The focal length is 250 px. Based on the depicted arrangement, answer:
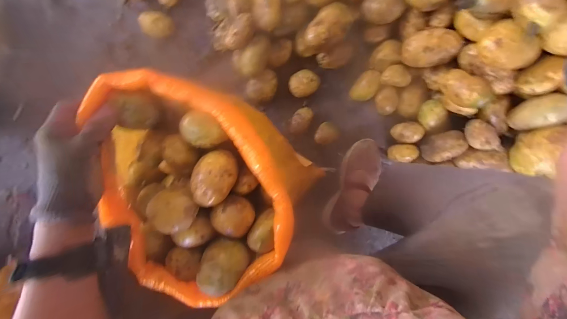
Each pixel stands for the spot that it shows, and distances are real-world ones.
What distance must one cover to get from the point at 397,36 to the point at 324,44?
0.181 meters

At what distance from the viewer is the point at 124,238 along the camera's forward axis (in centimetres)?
33.0

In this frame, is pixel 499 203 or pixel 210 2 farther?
pixel 210 2

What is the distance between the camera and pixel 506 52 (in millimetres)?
413

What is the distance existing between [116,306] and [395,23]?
73.7 cm

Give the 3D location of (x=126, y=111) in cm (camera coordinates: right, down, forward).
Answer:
(-20.1, -6.1, 32.0)

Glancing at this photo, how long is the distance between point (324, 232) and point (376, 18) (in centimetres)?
51.9

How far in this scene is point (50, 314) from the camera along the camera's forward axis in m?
0.244

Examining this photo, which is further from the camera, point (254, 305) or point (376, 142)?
point (376, 142)

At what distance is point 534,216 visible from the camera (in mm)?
283

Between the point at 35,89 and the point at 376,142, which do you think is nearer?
the point at 376,142

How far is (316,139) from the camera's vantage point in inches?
25.53

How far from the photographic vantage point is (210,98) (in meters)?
0.305

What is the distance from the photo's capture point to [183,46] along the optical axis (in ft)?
2.159

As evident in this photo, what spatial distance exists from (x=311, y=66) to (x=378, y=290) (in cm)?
60.8

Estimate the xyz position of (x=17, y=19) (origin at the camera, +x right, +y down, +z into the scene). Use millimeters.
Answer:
(-756, -398, 711)

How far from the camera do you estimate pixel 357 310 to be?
233 millimetres

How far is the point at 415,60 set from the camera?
557mm

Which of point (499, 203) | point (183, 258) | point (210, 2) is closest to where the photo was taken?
point (499, 203)

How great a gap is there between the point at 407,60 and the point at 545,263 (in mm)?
493

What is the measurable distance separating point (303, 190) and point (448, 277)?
326 mm

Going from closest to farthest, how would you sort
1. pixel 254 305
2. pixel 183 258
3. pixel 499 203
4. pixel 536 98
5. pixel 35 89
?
1. pixel 254 305
2. pixel 499 203
3. pixel 183 258
4. pixel 536 98
5. pixel 35 89

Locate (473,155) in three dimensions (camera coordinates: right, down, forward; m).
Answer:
(0.448, -0.009, 0.589)
